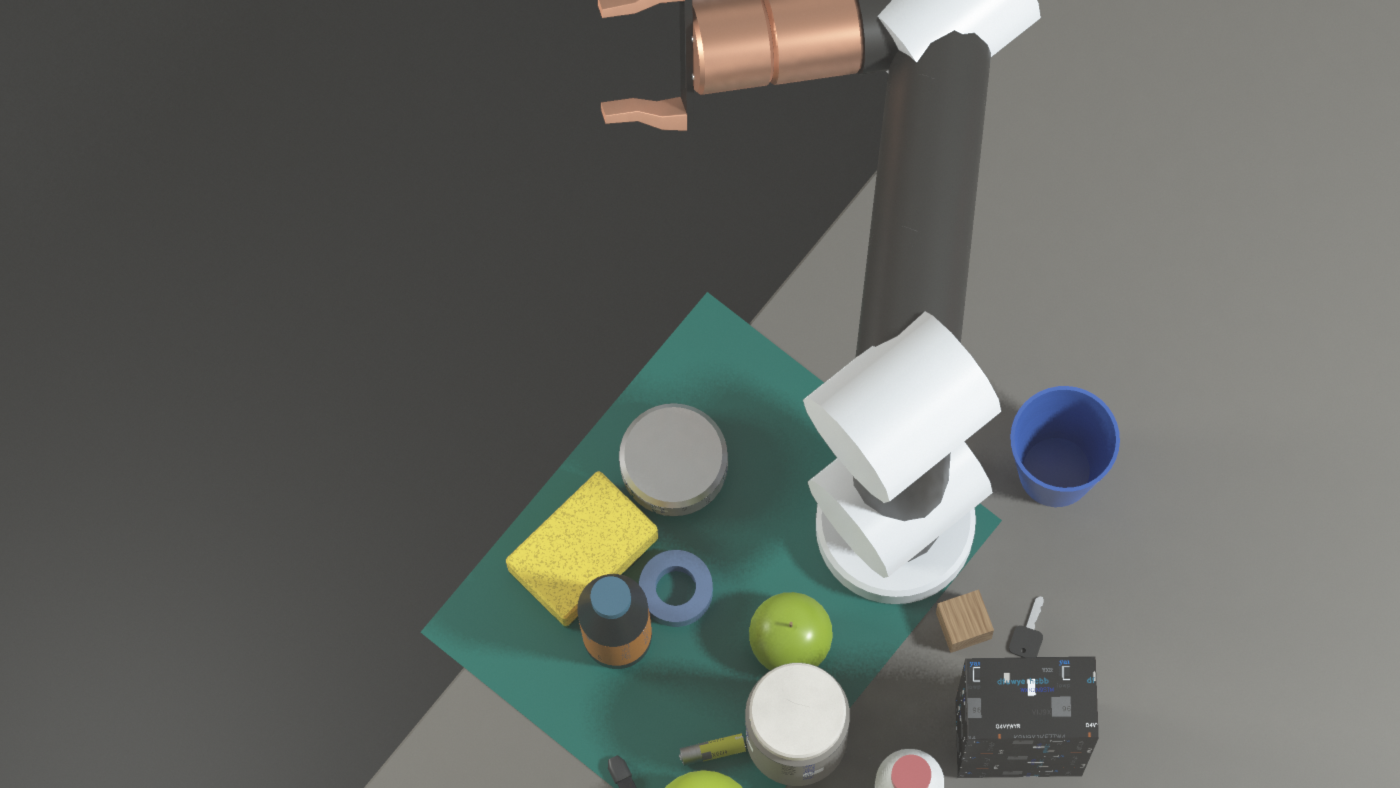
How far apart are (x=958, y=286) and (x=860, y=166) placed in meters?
1.29

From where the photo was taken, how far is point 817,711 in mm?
3064

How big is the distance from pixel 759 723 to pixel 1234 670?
39.3 centimetres

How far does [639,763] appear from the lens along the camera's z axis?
3171 millimetres

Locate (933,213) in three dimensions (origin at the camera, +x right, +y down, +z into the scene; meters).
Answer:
(0.166, -0.128, 2.898)

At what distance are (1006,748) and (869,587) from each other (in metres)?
0.20

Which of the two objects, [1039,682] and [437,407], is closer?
[1039,682]

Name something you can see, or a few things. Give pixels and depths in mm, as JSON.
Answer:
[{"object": "key", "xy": [1028, 634], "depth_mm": 3190}]

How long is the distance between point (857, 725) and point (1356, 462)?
0.45 metres

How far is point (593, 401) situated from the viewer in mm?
4115

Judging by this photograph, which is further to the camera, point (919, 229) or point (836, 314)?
point (836, 314)

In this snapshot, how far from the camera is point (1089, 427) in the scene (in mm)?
3184

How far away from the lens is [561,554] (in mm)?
3178

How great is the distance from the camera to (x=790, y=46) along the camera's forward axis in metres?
2.95

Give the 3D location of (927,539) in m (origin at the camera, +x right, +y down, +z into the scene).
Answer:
(0.171, 0.109, 3.067)

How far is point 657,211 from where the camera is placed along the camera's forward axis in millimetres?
4166

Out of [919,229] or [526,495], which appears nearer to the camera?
[919,229]

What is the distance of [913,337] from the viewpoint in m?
2.85
